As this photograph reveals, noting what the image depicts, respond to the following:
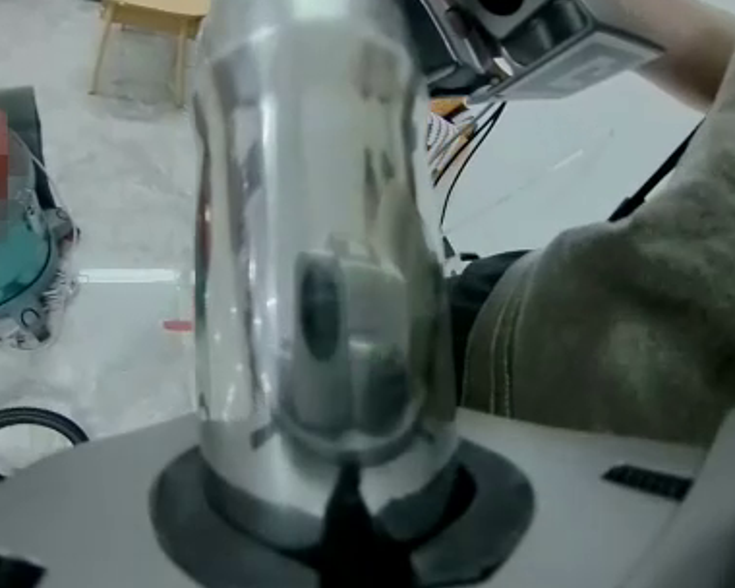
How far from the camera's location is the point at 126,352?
1.993 feet

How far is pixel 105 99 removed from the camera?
799 mm

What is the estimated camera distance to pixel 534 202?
4.203 feet

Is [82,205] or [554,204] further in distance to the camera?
[554,204]

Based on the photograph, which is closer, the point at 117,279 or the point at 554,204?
the point at 117,279

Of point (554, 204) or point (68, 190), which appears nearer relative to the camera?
point (68, 190)

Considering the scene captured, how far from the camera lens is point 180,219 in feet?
2.78

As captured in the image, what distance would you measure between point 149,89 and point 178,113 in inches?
9.19

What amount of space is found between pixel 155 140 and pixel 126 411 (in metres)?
1.02

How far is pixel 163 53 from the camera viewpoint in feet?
3.66

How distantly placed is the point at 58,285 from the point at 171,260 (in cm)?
33.6

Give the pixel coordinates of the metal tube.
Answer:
(314, 238)

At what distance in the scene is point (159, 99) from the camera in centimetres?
98.0

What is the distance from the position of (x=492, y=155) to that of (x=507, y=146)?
94 mm

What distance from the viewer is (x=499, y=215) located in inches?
55.52

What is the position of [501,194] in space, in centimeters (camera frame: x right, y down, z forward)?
(69.0, -48.3, 138.3)

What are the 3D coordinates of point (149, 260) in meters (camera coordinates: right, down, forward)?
(-0.651, -0.086, 0.734)

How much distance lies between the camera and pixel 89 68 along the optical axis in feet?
2.57
